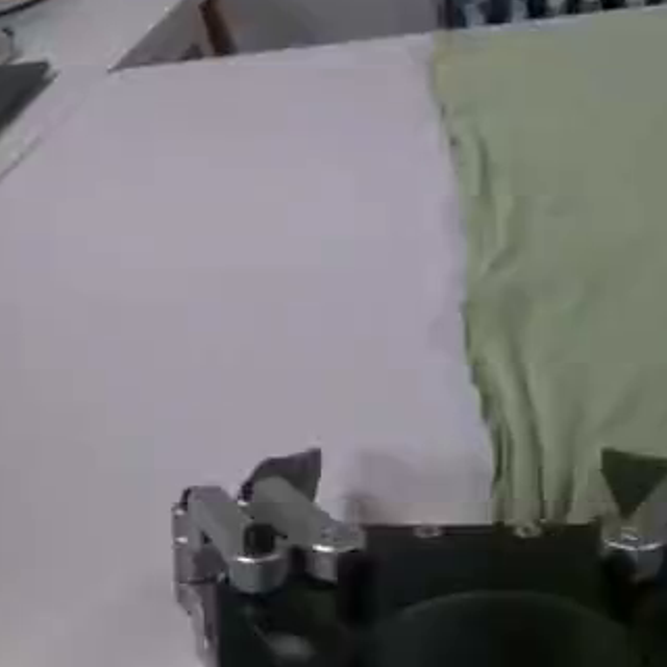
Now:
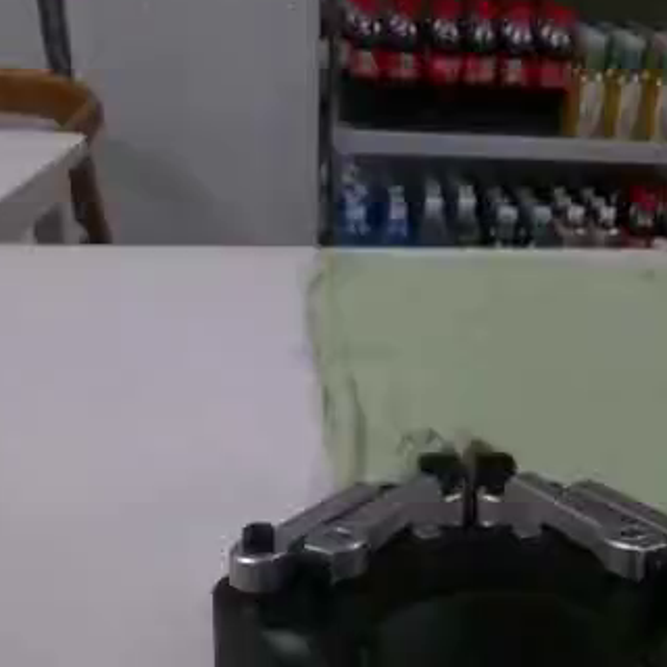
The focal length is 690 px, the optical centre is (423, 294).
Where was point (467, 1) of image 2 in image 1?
out of view
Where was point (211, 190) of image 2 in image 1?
[333, 25]
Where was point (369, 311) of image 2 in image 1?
[490, 77]
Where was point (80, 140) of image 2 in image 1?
out of view
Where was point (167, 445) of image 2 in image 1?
[323, 190]
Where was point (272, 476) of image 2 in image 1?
[412, 205]
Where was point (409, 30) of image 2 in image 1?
out of view
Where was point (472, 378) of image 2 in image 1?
[589, 120]
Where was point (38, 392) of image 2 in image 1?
[215, 165]
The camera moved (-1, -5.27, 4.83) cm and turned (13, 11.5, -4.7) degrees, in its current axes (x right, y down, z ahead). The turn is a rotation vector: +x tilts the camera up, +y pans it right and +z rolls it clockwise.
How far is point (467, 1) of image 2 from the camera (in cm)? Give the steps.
Same point in image 1: out of view, so can't triangulate
Estimated depth ≈ 130.9 cm
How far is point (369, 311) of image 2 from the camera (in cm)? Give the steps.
Same point in image 1: (490, 77)
Lens distortion: small
With the camera's turn undone = (490, 77) rotated by (-13, -11.5, 4.7) degrees = (361, 241)
Disparity in y = 241 - 311 = -70 px
Pixels from centre = 241 - 294 = -53 px
Depth = (focal length · move down - pixels from centre · move ahead) / disparity = (690 · (-5.27) - (-53) · 4.83) / (-70) = (-3636.3 - (-255.99)) / (-70) = -3380.31 / (-70) = 48.3 cm
